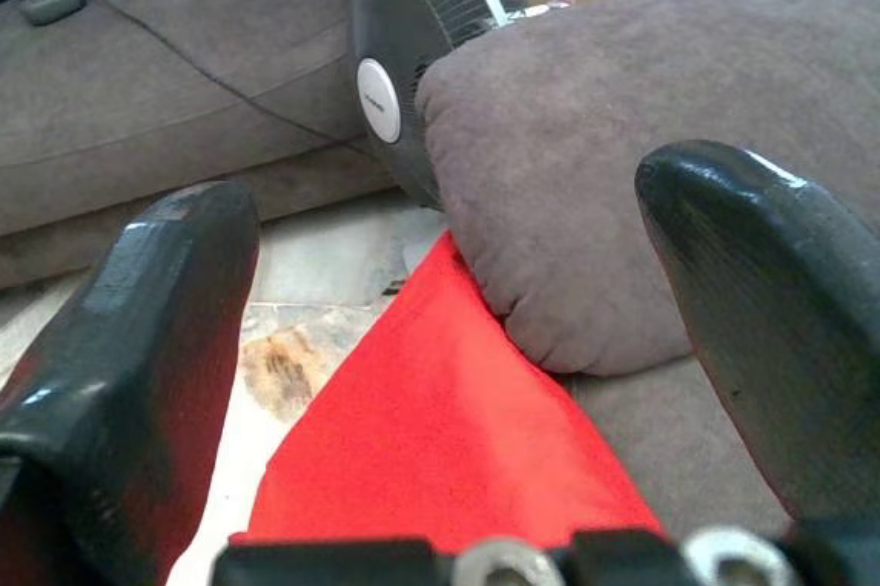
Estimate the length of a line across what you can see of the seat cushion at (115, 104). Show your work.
Actual span ≈ 30.4 cm
Endpoints: (88, 2), (140, 195)
Span in the image = √((140 − 88)² + (195 − 2)²) = 200 px
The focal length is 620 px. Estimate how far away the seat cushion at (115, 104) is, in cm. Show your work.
Depth = focal length × actual span / span in the image = 620 × 30.4 / 200 = 94.2 cm
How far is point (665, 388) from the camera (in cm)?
40.5
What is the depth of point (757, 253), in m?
0.073
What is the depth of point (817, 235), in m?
0.067
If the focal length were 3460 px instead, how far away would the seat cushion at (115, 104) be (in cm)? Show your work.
Depth = focal length × actual span / span in the image = 3460 × 30.4 / 200 = 525.9 cm
